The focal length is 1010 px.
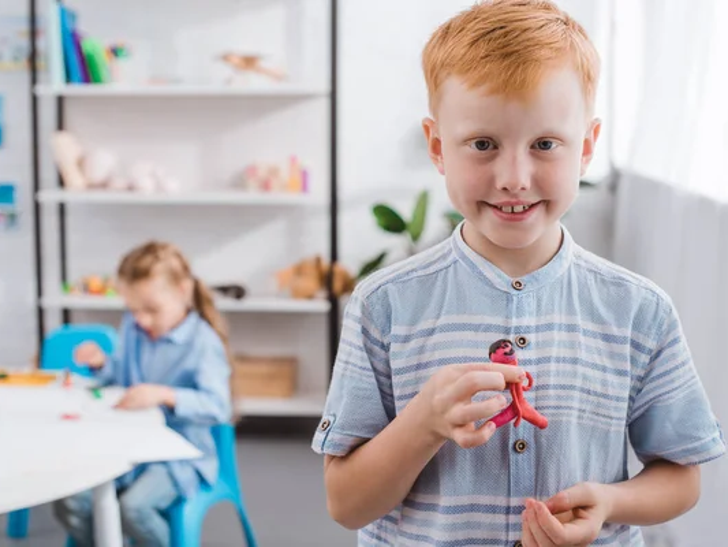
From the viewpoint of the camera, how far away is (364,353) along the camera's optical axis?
92 centimetres

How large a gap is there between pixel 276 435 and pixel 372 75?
60.8 inches

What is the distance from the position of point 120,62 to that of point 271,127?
2.15 feet

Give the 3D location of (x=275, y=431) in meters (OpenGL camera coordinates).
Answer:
(-0.38, -0.67, -4.29)

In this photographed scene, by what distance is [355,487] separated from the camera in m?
0.90

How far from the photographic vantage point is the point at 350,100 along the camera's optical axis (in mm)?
4189

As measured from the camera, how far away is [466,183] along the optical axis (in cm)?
85

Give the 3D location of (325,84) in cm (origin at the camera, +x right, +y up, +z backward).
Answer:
(-15, 76, -408)

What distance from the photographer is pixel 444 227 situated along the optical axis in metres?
4.14

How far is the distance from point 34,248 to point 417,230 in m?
1.71

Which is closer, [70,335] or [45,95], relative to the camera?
[70,335]

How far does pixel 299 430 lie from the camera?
430cm

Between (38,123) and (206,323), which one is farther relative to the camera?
(38,123)

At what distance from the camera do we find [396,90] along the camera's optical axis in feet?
13.7

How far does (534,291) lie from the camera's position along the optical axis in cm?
92

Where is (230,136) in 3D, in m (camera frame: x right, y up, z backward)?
(-0.56, 0.58, -4.25)

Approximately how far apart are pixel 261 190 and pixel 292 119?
0.37 metres

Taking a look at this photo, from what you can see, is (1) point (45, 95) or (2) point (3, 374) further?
(1) point (45, 95)

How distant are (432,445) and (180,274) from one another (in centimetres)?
185

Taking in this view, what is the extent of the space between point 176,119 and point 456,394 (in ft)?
12.0

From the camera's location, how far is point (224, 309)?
4200 mm
